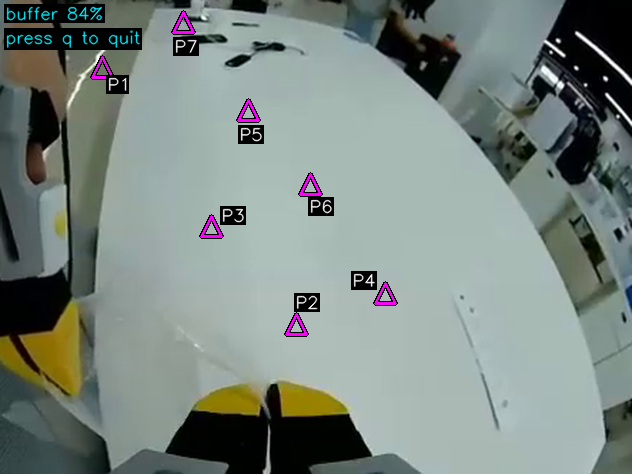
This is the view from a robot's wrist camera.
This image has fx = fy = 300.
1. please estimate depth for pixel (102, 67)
Relative to the camera, pixel (102, 67) sits at a depth of 2.013 m.
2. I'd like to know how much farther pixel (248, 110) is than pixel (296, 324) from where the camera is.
Along the optical axis, pixel (248, 110) lies beyond pixel (296, 324) by 0.251 m.
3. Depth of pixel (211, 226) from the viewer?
Seen from the camera, pixel (211, 226) lies at a depth of 0.429 m.
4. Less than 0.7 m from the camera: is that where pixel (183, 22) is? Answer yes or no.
No.
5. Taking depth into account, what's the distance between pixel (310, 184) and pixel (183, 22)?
The 3D distance between pixel (310, 184) and pixel (183, 22) comes to 1.052 m.
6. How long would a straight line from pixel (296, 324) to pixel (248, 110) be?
Between pixel (296, 324) and pixel (248, 110), the distance is 0.494 m.
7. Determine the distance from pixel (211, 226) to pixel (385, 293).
In the real scene, pixel (211, 226) and pixel (385, 293) are separated by 0.289 m, point to point.
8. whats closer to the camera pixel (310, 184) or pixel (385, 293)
Of pixel (310, 184) and pixel (385, 293), nearest the camera position is pixel (385, 293).
